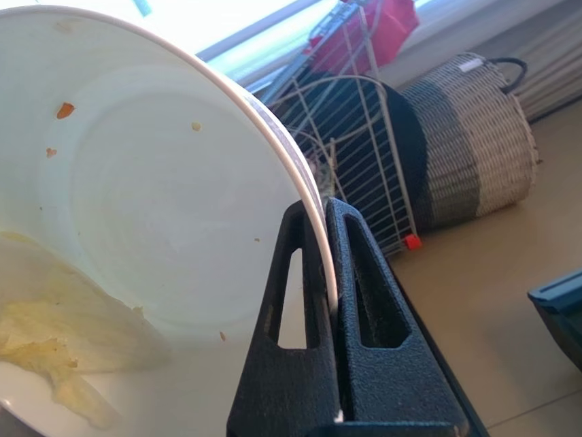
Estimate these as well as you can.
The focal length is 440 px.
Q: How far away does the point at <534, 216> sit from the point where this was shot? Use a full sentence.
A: The point at <534, 216> appears at a camera distance of 3.5 feet.
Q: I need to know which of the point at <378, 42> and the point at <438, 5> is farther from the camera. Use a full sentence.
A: Checking the point at <378, 42> against the point at <438, 5>, the farther from the camera turns out to be the point at <438, 5>.
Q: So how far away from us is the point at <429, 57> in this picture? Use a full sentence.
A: The camera sees the point at <429, 57> at a depth of 4.2 feet.
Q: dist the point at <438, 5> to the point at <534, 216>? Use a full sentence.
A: A straight line from the point at <438, 5> to the point at <534, 216> would be 2.2 feet long.
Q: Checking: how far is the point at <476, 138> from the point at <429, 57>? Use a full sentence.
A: Going straight from the point at <476, 138> to the point at <429, 57> covers 1.2 feet.
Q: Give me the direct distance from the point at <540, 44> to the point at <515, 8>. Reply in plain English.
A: Straight-line distance, the point at <540, 44> to the point at <515, 8>: 0.4 feet.
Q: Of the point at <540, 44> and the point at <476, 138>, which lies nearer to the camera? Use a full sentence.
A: Measured from the camera, the closer of the point at <540, 44> and the point at <476, 138> is the point at <476, 138>.
